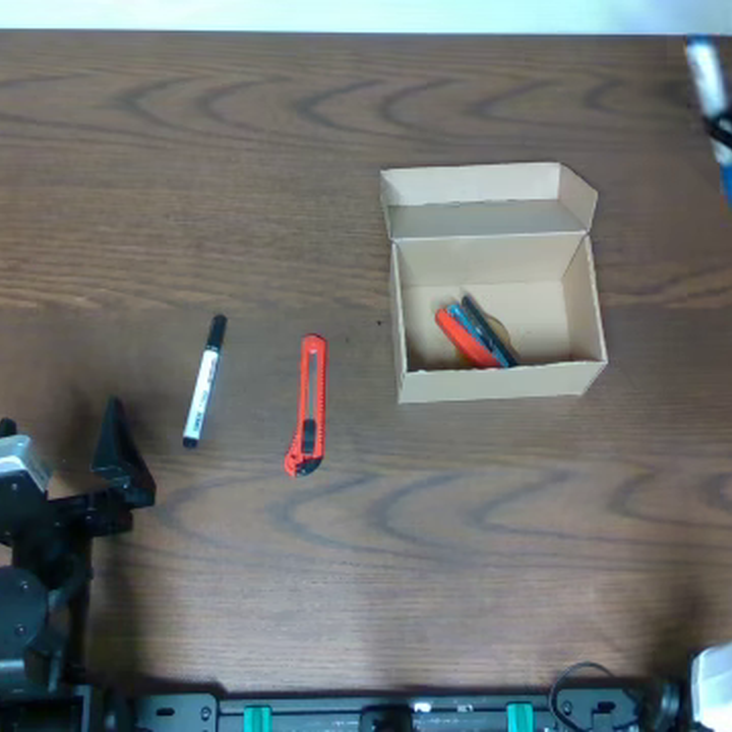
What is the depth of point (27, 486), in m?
0.686
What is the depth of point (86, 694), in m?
0.635
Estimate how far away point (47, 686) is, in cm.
60.7
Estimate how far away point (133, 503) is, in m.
0.731
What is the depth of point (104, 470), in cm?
68.3
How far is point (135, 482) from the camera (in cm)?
70.0
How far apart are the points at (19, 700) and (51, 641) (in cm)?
8.2
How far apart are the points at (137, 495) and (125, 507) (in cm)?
2.1
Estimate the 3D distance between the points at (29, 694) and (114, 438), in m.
0.187
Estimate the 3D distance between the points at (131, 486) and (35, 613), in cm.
13.8
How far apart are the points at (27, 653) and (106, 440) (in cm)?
17.5
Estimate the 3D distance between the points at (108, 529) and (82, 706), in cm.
13.7
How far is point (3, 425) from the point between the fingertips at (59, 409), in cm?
4.6
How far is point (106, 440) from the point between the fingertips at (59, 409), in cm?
7.4
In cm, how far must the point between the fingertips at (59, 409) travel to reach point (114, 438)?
7.7
